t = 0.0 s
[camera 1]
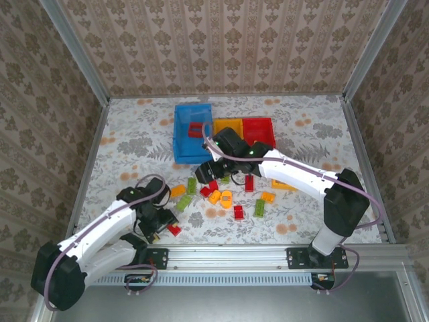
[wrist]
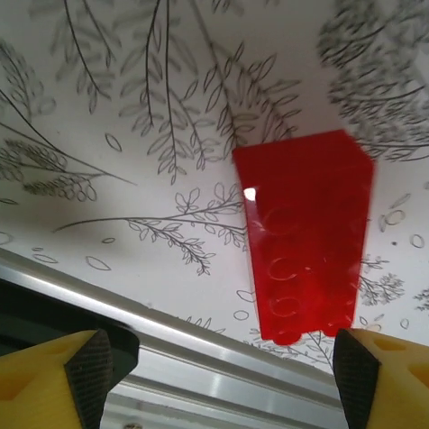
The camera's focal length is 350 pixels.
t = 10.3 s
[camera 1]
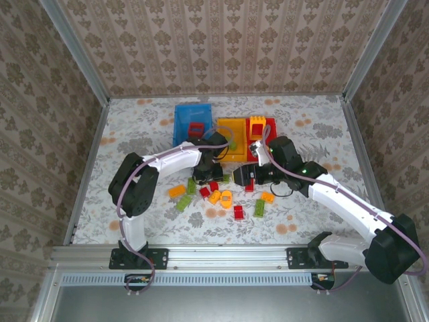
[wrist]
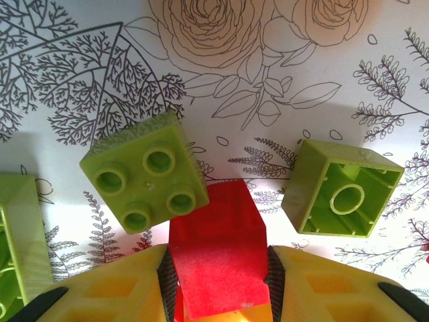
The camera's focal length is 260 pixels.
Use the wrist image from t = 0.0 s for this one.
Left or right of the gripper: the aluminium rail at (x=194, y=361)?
Left.

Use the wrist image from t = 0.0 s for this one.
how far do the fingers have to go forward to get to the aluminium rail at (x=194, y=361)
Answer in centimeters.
4.4 cm.

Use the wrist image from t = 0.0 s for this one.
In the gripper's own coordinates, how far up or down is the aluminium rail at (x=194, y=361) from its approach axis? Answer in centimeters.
5.5 cm down.

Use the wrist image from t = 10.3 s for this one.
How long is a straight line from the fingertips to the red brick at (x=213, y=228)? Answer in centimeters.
1.4 cm.

